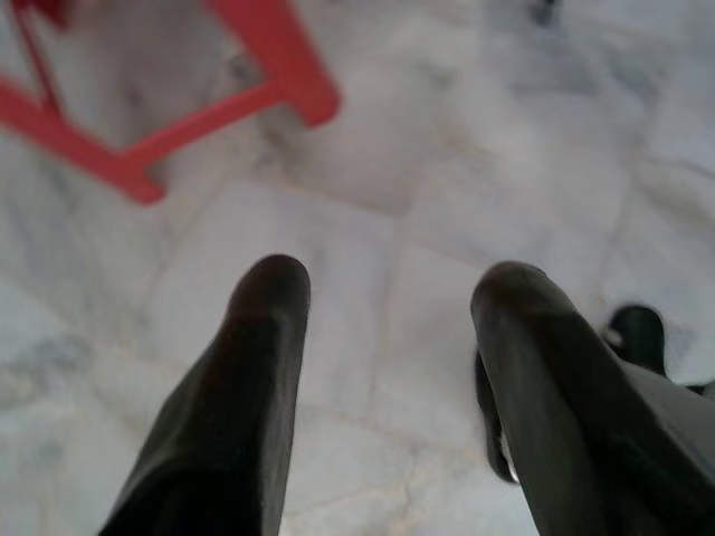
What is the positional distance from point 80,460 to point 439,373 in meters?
0.549

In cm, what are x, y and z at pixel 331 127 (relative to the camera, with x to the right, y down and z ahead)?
(-4.2, -19.9, 64.6)

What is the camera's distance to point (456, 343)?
24.34 inches

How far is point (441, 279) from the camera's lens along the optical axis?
2.049 ft

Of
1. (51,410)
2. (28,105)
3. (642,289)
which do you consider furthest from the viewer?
(51,410)

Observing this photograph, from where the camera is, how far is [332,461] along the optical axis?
0.628 meters

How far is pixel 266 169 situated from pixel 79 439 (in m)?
0.491

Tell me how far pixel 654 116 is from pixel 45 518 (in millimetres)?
1052

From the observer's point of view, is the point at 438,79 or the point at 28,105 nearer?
the point at 28,105

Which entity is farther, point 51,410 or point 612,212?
point 51,410

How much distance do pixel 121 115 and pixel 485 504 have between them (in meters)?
0.828

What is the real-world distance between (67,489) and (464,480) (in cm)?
58.5

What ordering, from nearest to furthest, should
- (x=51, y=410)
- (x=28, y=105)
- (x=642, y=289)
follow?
(x=28, y=105) < (x=642, y=289) < (x=51, y=410)

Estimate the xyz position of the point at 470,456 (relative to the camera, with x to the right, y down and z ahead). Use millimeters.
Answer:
(149, 256, 609)

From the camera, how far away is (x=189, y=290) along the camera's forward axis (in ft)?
2.161

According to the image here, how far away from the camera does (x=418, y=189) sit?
0.632 meters

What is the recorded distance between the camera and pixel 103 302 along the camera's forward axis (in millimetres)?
673

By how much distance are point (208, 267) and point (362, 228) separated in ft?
0.758

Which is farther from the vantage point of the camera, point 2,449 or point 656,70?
point 2,449

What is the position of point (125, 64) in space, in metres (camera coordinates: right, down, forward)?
(-0.421, -0.364, 0.805)

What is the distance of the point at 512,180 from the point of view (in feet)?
2.041

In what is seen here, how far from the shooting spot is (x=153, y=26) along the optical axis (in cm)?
81.1

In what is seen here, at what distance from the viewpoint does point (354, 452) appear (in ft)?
2.053
